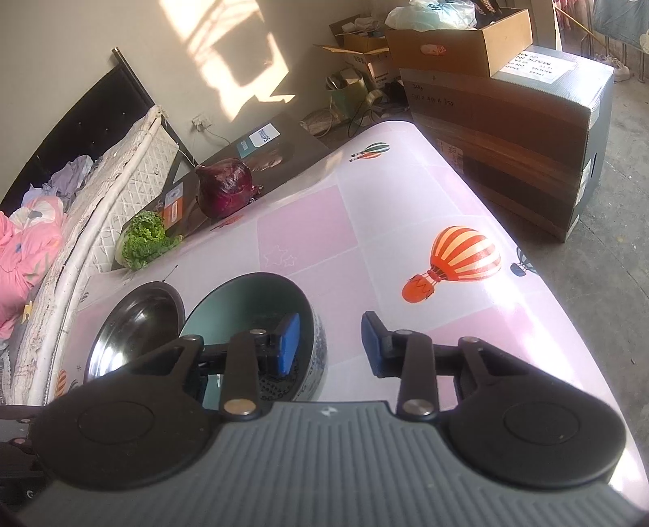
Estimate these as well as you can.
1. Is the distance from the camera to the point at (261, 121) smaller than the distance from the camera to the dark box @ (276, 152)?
no
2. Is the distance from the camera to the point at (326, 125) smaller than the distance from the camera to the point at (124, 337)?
no
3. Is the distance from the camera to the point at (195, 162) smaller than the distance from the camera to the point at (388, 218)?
no
